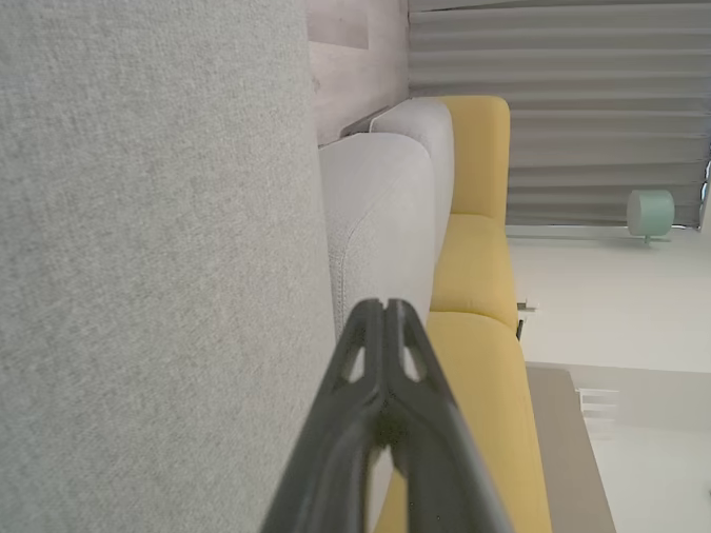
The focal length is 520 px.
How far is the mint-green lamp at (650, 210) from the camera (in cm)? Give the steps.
True size ≈ 31.9 cm
Opposite edges: (650, 190), (650, 242)
Size in pixels = 242 - 190 = 52 px
Depth = focal length × true size / size in pixels = 520 × 31.9 / 52 = 319.0 cm
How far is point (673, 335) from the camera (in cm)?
221.0
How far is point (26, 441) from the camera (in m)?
0.13
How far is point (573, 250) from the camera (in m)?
3.25
